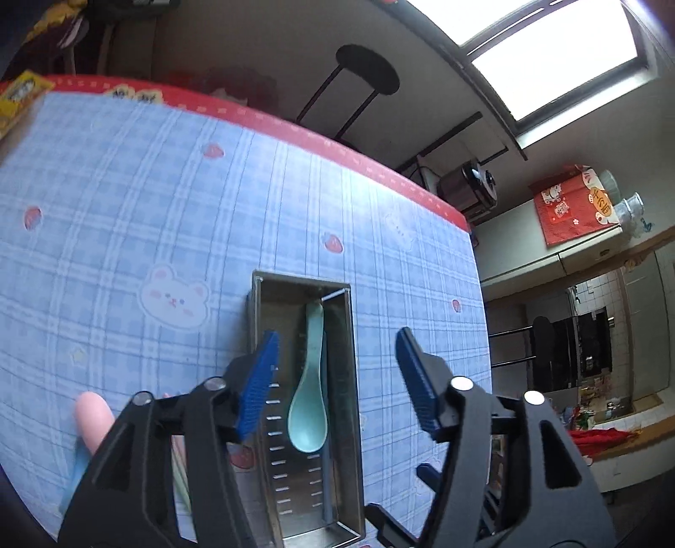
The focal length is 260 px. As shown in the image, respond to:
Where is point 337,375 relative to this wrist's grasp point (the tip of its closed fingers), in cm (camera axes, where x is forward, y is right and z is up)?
(8.8, 0.0, -5.8)

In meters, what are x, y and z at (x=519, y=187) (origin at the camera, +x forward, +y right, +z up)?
(1.446, 1.291, 0.591)

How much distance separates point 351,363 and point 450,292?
29.2 cm

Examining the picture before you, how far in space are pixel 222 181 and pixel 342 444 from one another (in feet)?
0.941

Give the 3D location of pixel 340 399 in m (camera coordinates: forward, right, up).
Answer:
(0.209, 0.002, -0.113)

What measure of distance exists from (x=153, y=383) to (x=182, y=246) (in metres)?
0.124

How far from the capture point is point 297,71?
0.789m

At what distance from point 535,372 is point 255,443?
356.1 cm

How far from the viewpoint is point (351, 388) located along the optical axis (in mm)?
206

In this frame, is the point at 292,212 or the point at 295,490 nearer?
the point at 295,490

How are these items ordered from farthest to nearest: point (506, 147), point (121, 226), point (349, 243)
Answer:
1. point (506, 147)
2. point (349, 243)
3. point (121, 226)

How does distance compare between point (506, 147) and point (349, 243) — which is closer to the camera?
point (349, 243)

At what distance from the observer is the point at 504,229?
1.505 m

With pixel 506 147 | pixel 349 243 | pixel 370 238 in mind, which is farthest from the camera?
pixel 506 147

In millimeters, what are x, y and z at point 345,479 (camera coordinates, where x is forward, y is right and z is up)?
(181, 8, -190)

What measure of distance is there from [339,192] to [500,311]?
2471mm

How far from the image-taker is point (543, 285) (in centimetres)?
160.3

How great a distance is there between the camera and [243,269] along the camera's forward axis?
0.238 meters

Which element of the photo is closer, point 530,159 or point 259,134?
point 259,134

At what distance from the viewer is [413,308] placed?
361 mm

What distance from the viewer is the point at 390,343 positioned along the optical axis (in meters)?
0.317

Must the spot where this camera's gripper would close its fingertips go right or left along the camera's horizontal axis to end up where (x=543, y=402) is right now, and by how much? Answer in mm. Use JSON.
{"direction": "right", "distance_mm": 67}

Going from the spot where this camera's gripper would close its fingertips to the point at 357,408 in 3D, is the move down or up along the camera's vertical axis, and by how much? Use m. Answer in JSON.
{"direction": "down", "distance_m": 0.083}

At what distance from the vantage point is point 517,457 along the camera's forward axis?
0.150 feet

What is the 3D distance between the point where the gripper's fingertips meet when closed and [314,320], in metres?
0.116

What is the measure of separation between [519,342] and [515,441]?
343.0cm

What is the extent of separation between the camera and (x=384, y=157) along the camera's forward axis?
1.315 metres
